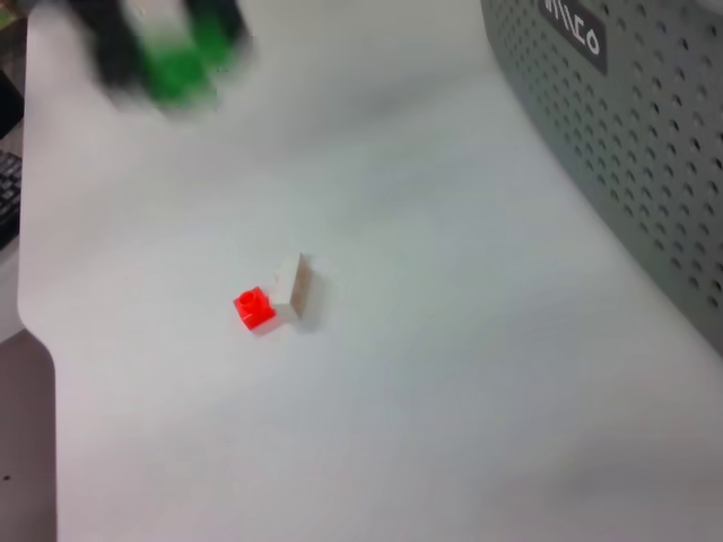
| the red block physical width (meters) | 0.015 |
| the red block depth estimate (meters) | 0.339 |
